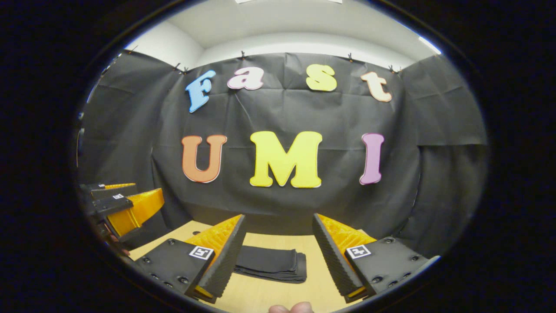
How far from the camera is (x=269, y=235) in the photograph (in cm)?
70.8

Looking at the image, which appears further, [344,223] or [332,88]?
[332,88]

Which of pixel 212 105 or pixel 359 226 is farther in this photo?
pixel 212 105

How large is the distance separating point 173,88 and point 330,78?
4.130 ft

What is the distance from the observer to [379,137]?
663 millimetres

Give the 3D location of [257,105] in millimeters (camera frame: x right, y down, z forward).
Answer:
(-121, -361, 747)

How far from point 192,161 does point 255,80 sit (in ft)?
2.339

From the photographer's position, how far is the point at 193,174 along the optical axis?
2.304 feet

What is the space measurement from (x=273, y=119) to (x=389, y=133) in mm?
749

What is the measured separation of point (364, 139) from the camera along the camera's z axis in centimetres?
67.1

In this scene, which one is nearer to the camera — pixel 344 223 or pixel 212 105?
pixel 344 223

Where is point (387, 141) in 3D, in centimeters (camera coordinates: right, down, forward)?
(67.8, -13.1, 66.1)

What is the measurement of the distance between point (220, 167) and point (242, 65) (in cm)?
87.5

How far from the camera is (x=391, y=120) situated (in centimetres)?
68.7

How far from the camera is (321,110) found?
74.2cm

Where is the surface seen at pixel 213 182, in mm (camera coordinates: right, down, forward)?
(-357, 139, 702)

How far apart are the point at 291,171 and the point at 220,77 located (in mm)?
923

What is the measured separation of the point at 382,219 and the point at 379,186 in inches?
9.87

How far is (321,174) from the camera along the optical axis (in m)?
0.674

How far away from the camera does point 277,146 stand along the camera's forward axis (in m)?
0.707

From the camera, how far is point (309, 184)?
0.667 m
